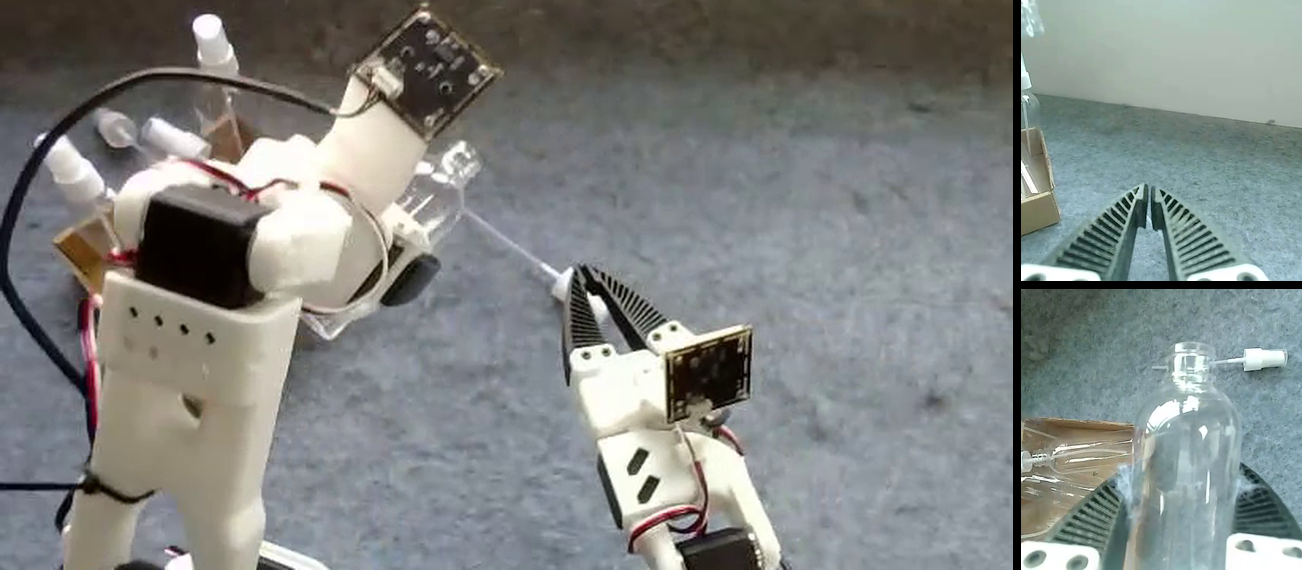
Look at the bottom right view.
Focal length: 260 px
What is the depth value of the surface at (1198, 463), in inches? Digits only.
4.2
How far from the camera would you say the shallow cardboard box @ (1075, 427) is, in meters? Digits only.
0.334
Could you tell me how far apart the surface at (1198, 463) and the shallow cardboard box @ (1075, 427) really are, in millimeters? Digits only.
260
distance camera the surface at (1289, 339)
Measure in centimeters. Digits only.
28.4
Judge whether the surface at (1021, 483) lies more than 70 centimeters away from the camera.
No.
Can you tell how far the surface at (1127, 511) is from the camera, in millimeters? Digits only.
107
